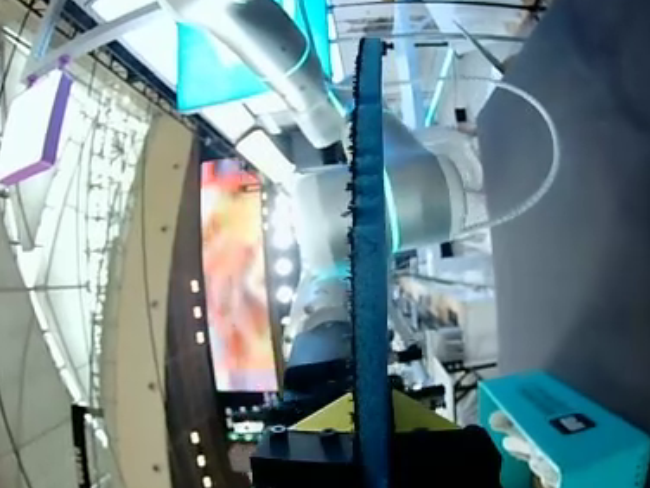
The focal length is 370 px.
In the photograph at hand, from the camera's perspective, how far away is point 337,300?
0.322 m

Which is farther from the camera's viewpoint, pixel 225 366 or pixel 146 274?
pixel 225 366

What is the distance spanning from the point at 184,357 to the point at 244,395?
4.581 ft

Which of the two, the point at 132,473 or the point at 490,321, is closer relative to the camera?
the point at 490,321

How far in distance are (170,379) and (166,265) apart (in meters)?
1.801

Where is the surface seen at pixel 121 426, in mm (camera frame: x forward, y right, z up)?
(4145, -2980, -2505)

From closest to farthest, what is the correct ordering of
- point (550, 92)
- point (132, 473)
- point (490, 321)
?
point (550, 92)
point (490, 321)
point (132, 473)

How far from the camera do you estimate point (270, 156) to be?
5.807 meters

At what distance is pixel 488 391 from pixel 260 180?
6.235m

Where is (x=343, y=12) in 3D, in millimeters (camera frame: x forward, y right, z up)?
(3113, 104, 2286)

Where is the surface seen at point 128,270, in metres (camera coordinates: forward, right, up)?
(4.893, -2.943, -0.374)

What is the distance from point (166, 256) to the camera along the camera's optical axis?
5486 mm

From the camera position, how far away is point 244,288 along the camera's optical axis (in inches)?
250.21

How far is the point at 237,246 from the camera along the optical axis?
640.6cm

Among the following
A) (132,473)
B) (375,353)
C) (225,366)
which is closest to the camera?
(375,353)

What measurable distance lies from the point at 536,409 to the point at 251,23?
26.25 inches

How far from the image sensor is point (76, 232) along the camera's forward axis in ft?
13.666

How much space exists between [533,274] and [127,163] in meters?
5.653

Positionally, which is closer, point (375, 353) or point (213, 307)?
point (375, 353)

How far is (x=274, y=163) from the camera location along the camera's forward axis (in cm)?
598.7

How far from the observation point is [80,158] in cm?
410.5

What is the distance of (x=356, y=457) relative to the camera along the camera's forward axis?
73 millimetres

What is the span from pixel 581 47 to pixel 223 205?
6507mm
